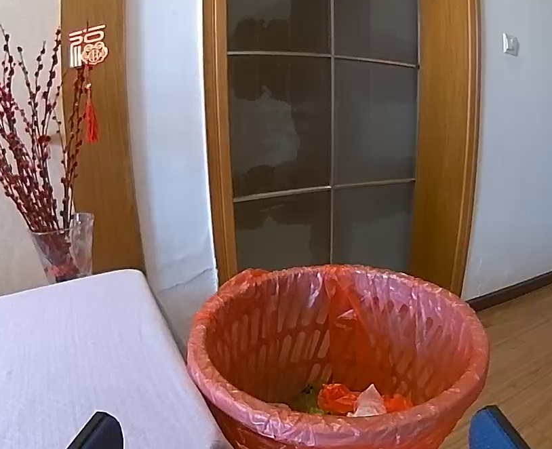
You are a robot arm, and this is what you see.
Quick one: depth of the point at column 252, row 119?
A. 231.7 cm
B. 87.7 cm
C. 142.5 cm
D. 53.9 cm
C
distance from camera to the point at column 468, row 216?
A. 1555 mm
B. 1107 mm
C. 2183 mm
A
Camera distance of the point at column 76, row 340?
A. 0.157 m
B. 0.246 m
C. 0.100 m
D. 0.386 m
D
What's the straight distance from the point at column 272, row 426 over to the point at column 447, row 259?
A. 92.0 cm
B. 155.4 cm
B
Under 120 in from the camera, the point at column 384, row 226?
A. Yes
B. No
A
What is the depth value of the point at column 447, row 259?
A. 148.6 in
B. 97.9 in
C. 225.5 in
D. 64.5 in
D
